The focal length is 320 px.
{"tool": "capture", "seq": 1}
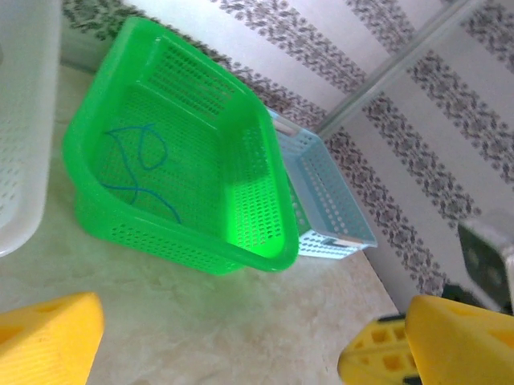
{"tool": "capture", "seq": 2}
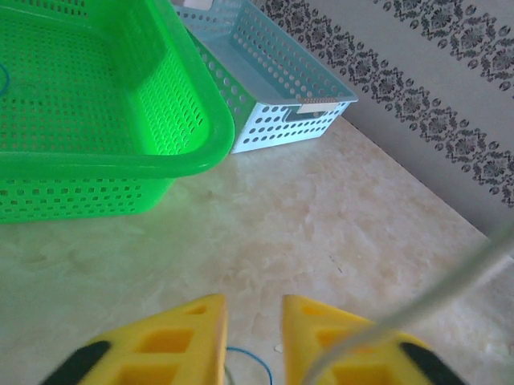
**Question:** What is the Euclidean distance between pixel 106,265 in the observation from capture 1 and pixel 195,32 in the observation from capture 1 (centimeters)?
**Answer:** My estimate is 40.0 centimetres.

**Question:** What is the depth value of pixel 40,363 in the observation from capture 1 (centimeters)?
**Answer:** Estimated at 6.8 centimetres.

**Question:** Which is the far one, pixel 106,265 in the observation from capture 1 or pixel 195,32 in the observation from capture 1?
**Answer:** Pixel 195,32 in the observation from capture 1 is the farther one.

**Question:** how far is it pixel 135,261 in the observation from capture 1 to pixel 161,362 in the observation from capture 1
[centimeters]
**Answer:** Best guess: 10.2 centimetres.

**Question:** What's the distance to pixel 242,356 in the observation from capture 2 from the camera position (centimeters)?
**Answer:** About 22.4 centimetres from the camera.

